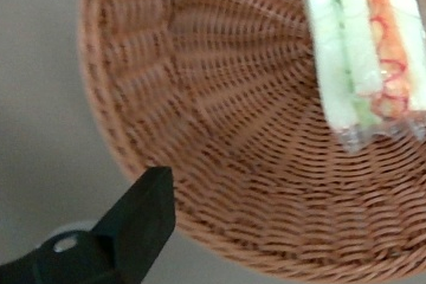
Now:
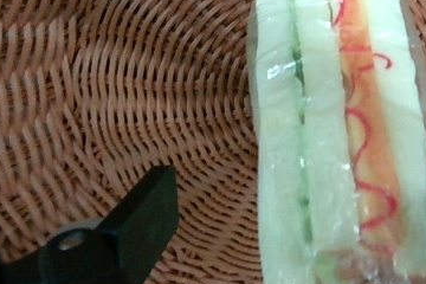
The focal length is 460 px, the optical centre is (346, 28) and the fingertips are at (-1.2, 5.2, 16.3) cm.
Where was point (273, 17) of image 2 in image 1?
out of view
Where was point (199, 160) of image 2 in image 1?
[266, 93]
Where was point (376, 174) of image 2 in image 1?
[392, 52]
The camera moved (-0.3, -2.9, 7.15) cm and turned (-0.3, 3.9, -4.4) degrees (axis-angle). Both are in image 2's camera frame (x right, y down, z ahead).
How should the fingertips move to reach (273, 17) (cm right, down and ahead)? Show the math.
Same point in image 1: out of view, so can't triangulate
Depth ≈ 14.9 cm
Right of the camera = (x - centre x) * depth / focal length = (273 - 346) * 14.9 / 460 = -2.4 cm
Down from the camera = (y - centre y) * depth / focal length = (17 - 28) * 14.9 / 460 = -0.4 cm
Offset = (right, down, depth) - fingertips = (-2.4, -0.4, 14.9) - (-1.2, 5.2, 16.3) = (-1.2, -5.6, -1.4) cm
Is that point where the fingertips would close? no
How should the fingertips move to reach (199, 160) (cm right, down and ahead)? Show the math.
Same point in image 1: (266, 93)
Lens distortion: small
With the camera's turn undone = (266, 93) rotated by (0.3, -3.9, 4.4) degrees = (229, 84)
Disparity in y = 84 - 160 = -76 px
Pixels from centre = 84 - 28 = 56 px
Depth = (focal length * move down - pixels from centre * move ahead) / disparity = (460 * (-2.9) - 56 * 7.15) / (-76) = (-1334 - 400.4) / (-76) = -1734.4 / (-76) = 22.8 cm
Right of the camera = (x - centre x) * depth / focal length = (199 - 346) * 22.8 / 460 = -7.3 cm
Down from the camera = (y - centre y) * depth / focal length = (160 - 28) * 22.8 / 460 = 6.5 cm
Offset = (right, down, depth) - fingertips = (-7.3, 6.5, 22.8) - (-1.2, 5.2, 16.3) = (-6.1, 1.3, 6.5) cm
Is that point where the fingertips would close? no
